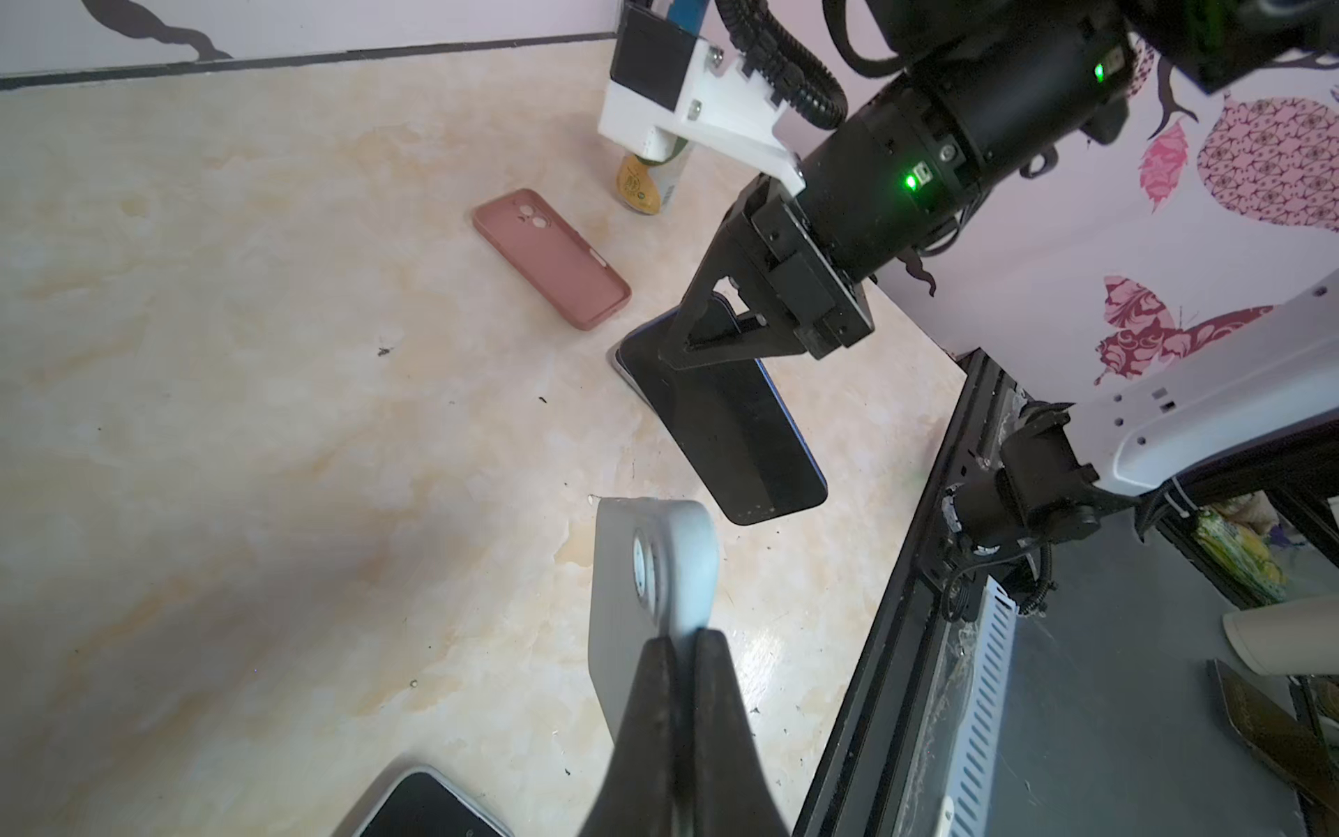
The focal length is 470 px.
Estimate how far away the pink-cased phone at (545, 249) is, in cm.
44.7
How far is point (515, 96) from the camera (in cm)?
55.1
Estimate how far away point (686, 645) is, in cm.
9.2
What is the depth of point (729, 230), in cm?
20.3
